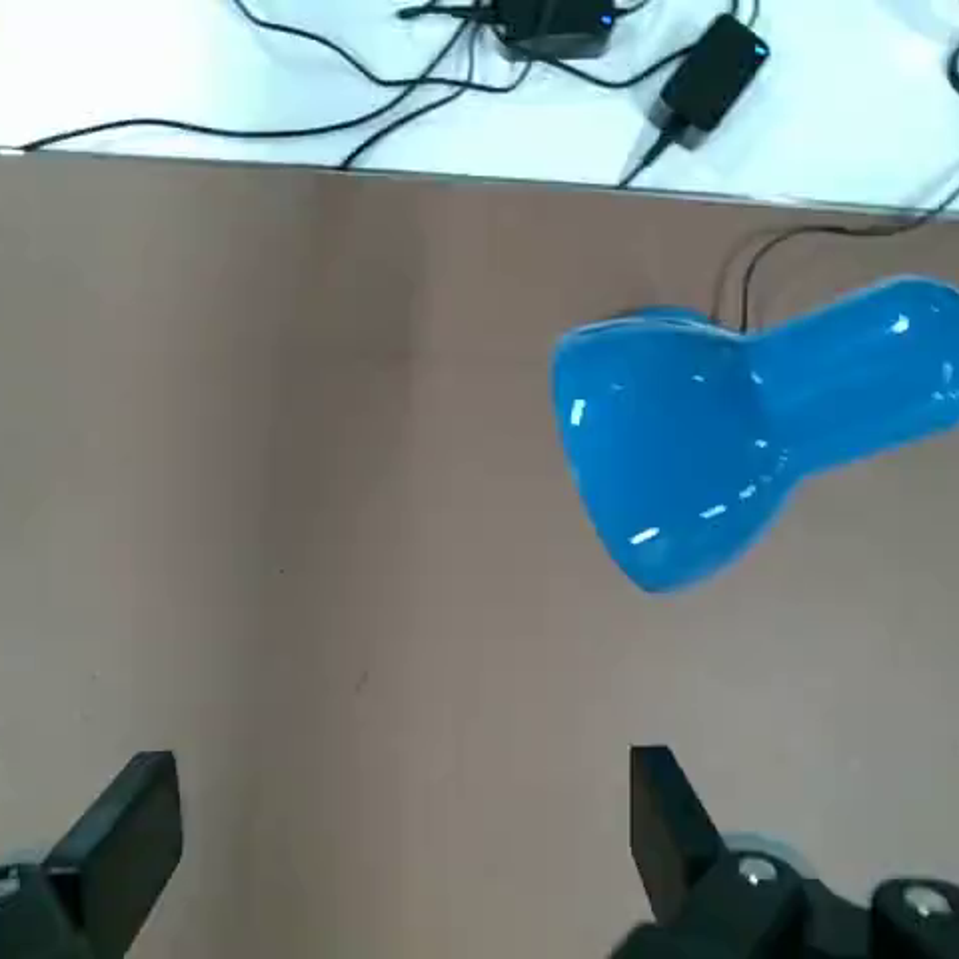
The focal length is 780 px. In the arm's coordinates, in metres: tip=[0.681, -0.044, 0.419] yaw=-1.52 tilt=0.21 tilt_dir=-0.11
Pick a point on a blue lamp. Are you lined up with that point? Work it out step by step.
Blue lamp: pixel (694, 424)
Going straight down, the gripper lands at: (427, 607)
Error right in the image ≈ 0.092 m
Error up in the image ≈ 0.082 m
Image right, in the arm's axes = (cos(yaw), sin(yaw)) = (cos(-1.52), sin(-1.52)) = (0.051, -0.999)
Image up, in the arm's axes = (-sin(yaw), cos(yaw)) = (0.999, 0.051)
Move = error right × image right + error up × image up = 0.092 × (0.051, -0.999) + 0.082 × (0.999, 0.051) = (0.087, -0.088) m
Target = tip + move = (0.681, -0.044) + (0.087, -0.088) = (0.768, -0.132) m
Length of the move = √(0.087² + (-0.088)²) = 0.124 m
Lined up (within 0.02 m)? 0.124 ≥ 0.02, so no
